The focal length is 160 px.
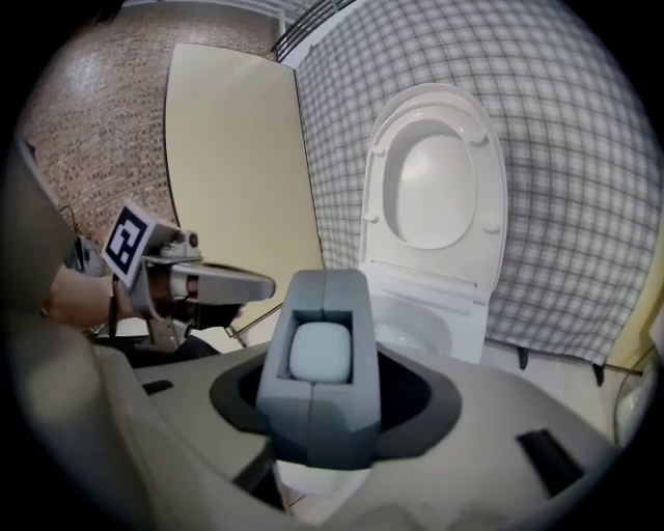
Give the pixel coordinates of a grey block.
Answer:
(319, 362)

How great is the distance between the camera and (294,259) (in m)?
1.14

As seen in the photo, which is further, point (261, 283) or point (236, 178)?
point (236, 178)

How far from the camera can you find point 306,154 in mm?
1009

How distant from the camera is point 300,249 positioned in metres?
1.17

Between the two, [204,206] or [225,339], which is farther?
[225,339]

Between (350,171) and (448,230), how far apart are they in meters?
0.63

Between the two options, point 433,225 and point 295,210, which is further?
point 295,210

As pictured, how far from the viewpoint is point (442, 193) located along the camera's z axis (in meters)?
0.33

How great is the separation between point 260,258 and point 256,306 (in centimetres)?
32.4

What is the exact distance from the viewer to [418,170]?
1.181 feet

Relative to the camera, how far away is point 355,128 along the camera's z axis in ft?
2.06

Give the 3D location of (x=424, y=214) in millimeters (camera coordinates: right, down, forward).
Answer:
(244, -133, 375)

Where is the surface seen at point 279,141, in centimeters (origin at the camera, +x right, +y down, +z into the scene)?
(-35.8, -81.1, 85.3)

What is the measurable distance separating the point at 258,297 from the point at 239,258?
870mm

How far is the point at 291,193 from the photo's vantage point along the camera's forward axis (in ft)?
3.33

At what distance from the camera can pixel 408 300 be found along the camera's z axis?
37.0cm

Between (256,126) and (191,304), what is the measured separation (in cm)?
110.2
